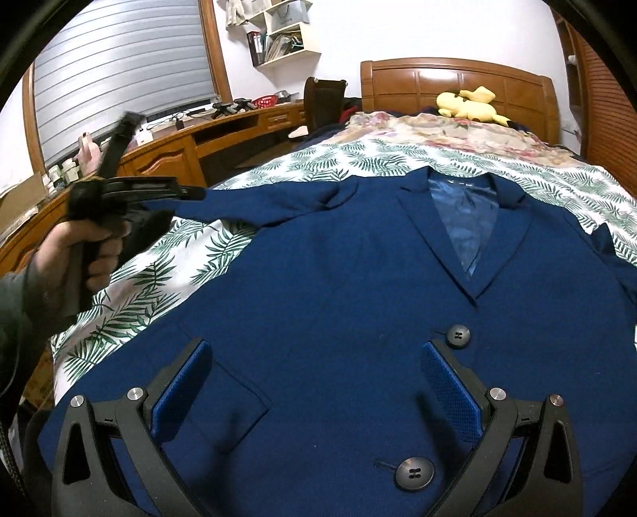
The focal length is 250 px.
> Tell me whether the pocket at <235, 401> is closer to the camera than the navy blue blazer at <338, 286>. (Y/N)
Y
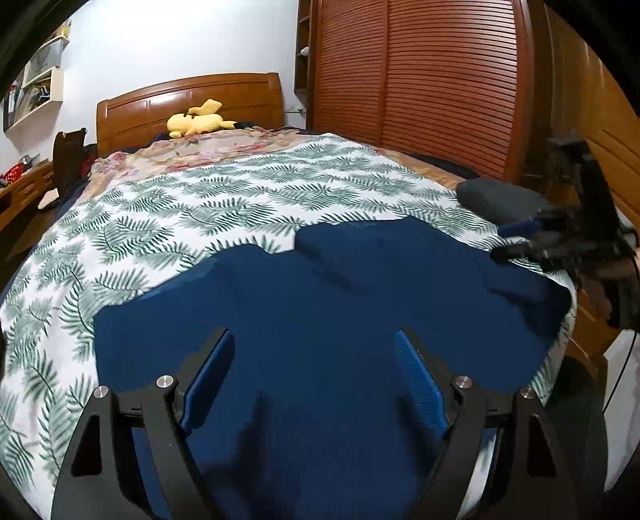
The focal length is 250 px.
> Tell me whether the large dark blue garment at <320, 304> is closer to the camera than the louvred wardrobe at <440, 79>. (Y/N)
Y
